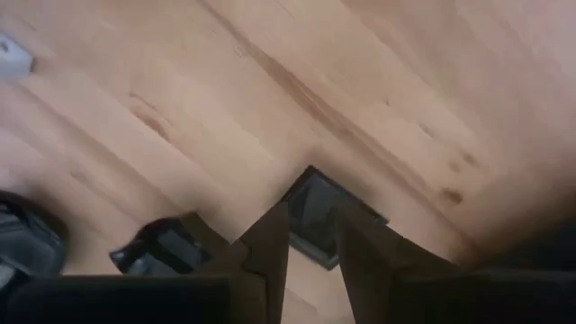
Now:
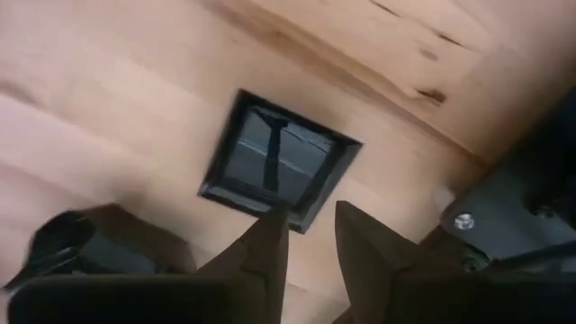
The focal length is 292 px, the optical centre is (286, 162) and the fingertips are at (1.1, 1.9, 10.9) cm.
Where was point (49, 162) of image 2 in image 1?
[161, 175]
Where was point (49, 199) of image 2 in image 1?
[155, 202]
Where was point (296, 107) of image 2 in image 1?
[346, 182]
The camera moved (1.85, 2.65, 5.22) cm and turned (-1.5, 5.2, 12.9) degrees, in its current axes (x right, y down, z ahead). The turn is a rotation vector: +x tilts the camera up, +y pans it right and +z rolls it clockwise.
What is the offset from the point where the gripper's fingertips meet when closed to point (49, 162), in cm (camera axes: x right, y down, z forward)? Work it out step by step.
Same point in image 1: (161, 175)
Lens distortion: small
With the camera's turn undone = (161, 175) rotated by (1.5, -5.2, -12.9) degrees = (134, 200)
Parallax in x = 134 - 49 = 85 px
Pixels from centre = 134 - 286 = -152 px
Depth = (focal length · move right - pixels from centre · move ahead) / parallax = (292 · 1.85 - (-152) · 5.22) / 85 = (540.2 - (-793.44)) / 85 = 1333.64 / 85 = 15.7 cm
Right of the camera = (x - centre x) · depth / focal length = (49 - 286) · 15.7 / 292 = -12.7 cm
Down from the camera = (y - centre y) · depth / focal length = (162 - 162) · 15.7 / 292 = 0.0 cm
From the fingertips = (right, down, depth) - fingertips = (-12.7, 0.0, 15.7) - (1.1, 1.9, 10.9) = (-13.8, -1.9, 4.8) cm
Between the fingers? no
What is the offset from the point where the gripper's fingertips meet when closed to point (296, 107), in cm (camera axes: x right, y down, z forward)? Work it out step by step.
Same point in image 1: (346, 182)
Lens distortion: small
With the camera's turn undone = (346, 182) rotated by (1.5, -5.2, -12.9) degrees = (321, 163)
Parallax in y = 163 - 107 = 56 px
Pixels from centre = 163 - 162 = 1 px
Depth = (focal length · move down - pixels from centre · move ahead) / parallax = (292 · 2.65 - 1 · 5.22) / 56 = (773.8 - 5.22) / 56 = 768.58 / 56 = 13.7 cm
Right of the camera = (x - centre x) · depth / focal length = (296 - 286) · 13.7 / 292 = 0.5 cm
Down from the camera = (y - centre y) · depth / focal length = (107 - 162) · 13.7 / 292 = -2.6 cm
From the fingertips = (right, down, depth) - fingertips = (0.5, -2.6, 13.7) - (1.1, 1.9, 10.9) = (-0.6, -4.5, 2.8) cm
Between the fingers? no
